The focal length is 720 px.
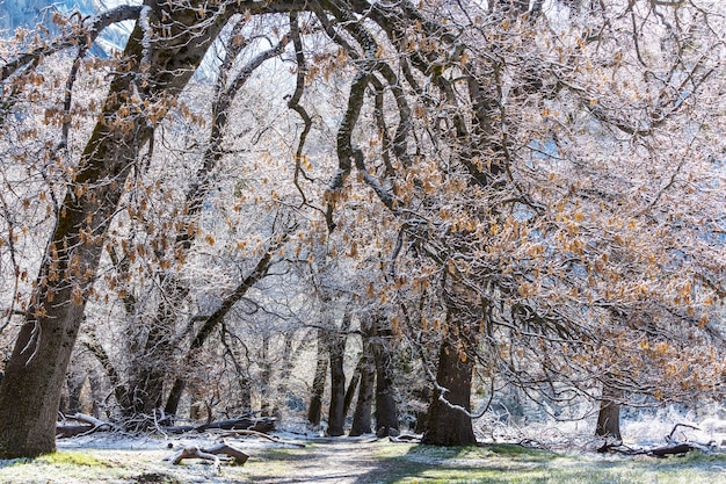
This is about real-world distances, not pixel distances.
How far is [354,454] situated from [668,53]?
992cm

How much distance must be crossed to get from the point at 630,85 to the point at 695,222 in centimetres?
225

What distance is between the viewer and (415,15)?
806 centimetres

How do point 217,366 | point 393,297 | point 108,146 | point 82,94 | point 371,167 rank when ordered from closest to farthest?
point 393,297 < point 108,146 < point 371,167 < point 82,94 < point 217,366

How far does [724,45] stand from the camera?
9703mm

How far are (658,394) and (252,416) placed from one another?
13.4 meters

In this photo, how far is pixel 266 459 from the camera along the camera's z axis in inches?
527

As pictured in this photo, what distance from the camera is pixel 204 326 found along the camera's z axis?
16656 mm

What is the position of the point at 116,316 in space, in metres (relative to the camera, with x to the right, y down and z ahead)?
(-5.60, 1.69, 16.36)

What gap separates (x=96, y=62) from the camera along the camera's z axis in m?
7.42

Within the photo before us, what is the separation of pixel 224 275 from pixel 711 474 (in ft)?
32.7

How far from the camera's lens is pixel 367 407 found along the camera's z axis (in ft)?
79.9

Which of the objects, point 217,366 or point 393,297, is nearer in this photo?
point 393,297

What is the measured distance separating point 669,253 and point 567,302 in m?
2.54

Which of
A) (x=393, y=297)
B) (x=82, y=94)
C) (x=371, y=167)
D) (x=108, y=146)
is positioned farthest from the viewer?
(x=82, y=94)

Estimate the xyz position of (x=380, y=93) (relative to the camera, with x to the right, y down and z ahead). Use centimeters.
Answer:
(21, -177, 859)

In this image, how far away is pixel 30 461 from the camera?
329 inches

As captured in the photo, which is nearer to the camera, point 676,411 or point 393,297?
point 393,297

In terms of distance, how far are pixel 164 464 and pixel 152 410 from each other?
17.4 feet

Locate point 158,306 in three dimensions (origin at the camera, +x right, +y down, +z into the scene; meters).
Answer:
(-4.18, 1.33, 14.70)

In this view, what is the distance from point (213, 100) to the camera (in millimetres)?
14578

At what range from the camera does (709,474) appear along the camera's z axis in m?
9.09

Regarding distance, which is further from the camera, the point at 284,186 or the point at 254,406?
the point at 254,406
